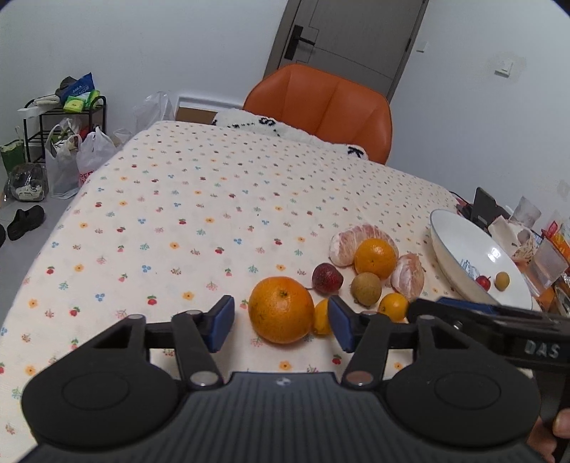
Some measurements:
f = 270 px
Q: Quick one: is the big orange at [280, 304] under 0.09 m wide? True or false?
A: true
